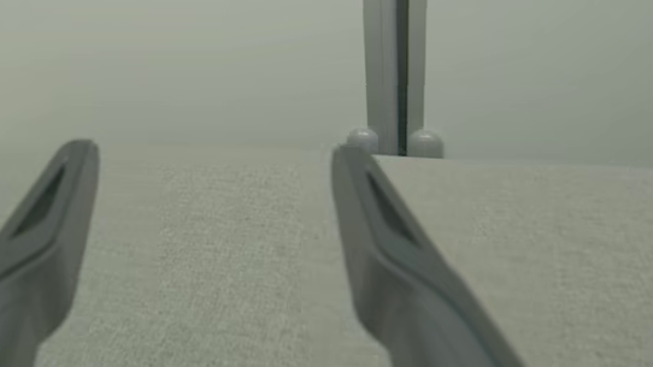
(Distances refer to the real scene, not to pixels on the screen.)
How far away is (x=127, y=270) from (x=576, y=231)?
24.3 centimetres

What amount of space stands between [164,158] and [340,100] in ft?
1.014

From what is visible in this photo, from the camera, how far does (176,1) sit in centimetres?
67.6

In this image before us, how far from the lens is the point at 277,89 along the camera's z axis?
71.5cm

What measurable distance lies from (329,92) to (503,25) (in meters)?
0.199

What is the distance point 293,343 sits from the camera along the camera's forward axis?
269 mm

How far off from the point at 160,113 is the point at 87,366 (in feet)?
1.809

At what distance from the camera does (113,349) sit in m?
0.264

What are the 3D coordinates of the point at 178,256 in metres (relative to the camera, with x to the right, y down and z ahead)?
(-0.082, 0.041, 0.323)

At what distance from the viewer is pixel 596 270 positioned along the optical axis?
1.025 ft

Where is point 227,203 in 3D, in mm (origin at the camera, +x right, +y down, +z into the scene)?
(-64, 13, 374)

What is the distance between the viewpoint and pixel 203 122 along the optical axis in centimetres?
75.9

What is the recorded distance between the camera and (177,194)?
0.389 meters

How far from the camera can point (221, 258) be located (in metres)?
0.321

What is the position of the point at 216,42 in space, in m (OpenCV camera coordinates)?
(-0.135, -0.173, 0.697)

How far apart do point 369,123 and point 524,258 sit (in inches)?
16.46

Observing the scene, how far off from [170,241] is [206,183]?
2.94 inches

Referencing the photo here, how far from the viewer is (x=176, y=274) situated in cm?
30.8
